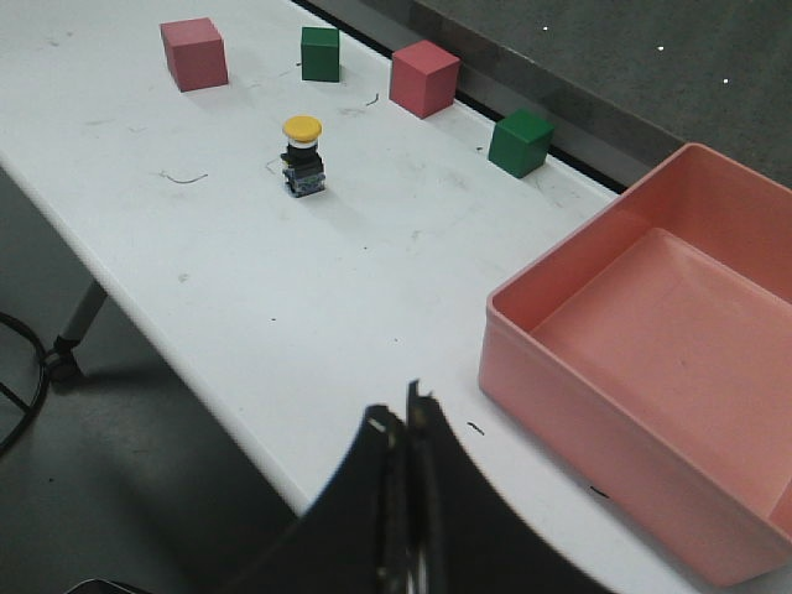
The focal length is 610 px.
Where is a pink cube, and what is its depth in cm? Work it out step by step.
Pixel: (193, 42)
Opposite edges: (167, 58), (223, 49)
Size in the image = √((223 - 167)² + (58 - 49)²) = 57 px
Real size ≈ 6.6 cm
Depth = focal length · real size / size in the image = 610 · 6.6 / 57 = 70.6 cm
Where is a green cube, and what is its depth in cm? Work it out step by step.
Pixel: (521, 136)
Opposite edges: (506, 170), (533, 116)
Size in the image = √((533 - 506)² + (170 - 116)²) = 60 px
Real size ≈ 6.5 cm
Depth = focal length · real size / size in the image = 610 · 6.5 / 60 = 66.1 cm
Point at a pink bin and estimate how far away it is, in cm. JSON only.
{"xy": [639, 345], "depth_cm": 53.5}
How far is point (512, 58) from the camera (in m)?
0.691
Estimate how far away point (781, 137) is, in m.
0.609
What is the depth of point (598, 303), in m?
0.564
